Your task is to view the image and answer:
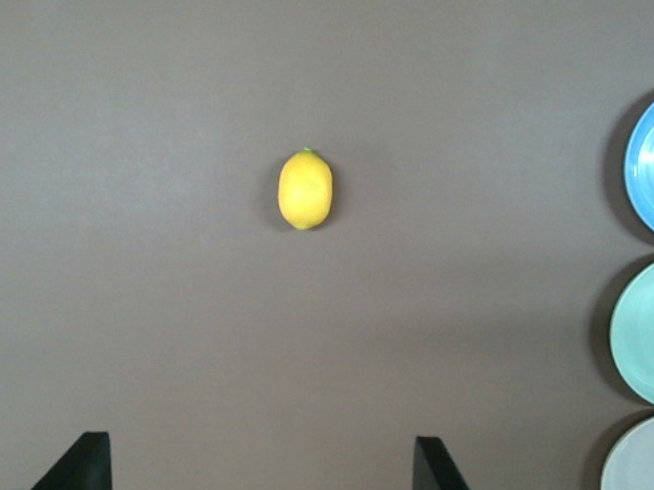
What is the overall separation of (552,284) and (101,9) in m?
0.632

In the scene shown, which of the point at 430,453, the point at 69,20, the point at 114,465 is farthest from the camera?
the point at 114,465

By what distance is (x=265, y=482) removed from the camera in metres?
0.647

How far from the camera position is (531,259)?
641 mm

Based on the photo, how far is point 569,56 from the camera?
625mm

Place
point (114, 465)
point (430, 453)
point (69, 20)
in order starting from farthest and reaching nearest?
point (114, 465), point (69, 20), point (430, 453)

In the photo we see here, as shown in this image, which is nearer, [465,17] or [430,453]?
[430,453]

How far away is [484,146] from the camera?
0.629 m

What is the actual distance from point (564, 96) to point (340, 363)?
415mm

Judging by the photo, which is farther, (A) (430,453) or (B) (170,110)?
(B) (170,110)

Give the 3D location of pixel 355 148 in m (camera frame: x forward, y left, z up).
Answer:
(0.623, -0.033, 0.115)

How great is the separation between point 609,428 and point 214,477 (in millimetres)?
507

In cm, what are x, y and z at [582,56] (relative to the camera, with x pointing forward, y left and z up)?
(62.5, -29.7, 21.9)

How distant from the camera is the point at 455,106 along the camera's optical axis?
0.624m

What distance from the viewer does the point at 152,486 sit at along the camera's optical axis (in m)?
0.642

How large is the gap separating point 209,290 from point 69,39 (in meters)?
0.340

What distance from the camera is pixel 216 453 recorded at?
2.106 feet

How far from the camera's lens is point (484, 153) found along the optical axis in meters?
0.629

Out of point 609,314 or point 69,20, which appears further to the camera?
point 609,314

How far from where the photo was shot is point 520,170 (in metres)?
0.633

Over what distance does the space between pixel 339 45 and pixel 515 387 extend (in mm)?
469

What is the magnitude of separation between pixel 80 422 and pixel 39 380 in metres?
0.076

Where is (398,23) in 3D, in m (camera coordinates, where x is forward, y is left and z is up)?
(0.614, -0.082, 0.257)
